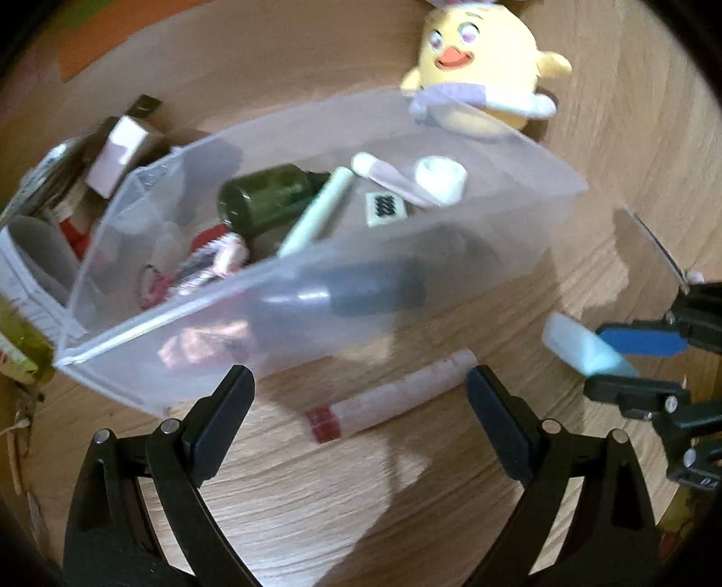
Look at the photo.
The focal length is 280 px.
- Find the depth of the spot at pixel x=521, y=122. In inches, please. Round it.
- 8 inches
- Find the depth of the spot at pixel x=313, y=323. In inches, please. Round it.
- 4 inches
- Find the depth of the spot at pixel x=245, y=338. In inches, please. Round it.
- 4 inches
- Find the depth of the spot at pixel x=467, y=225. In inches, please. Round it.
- 4 inches
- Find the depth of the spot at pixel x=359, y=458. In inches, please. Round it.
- 4 inches
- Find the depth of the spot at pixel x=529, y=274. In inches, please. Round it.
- 6 inches
